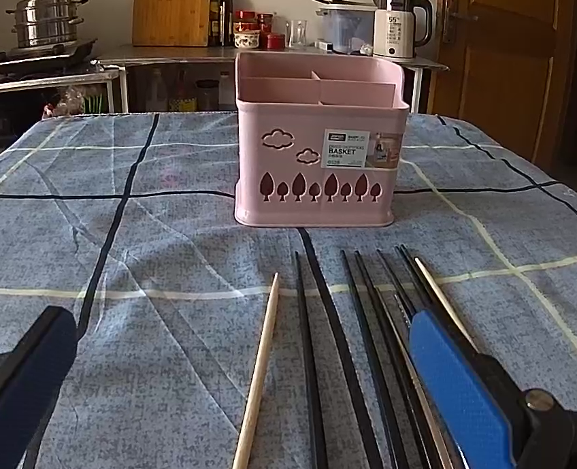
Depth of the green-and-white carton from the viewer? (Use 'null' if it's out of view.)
null
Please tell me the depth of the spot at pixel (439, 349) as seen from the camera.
Approx. 0.096 m.
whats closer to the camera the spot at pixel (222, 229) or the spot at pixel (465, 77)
The spot at pixel (222, 229).
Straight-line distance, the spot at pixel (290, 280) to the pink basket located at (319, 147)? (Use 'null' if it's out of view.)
Approx. 0.114 m.
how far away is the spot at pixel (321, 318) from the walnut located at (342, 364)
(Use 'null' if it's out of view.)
null
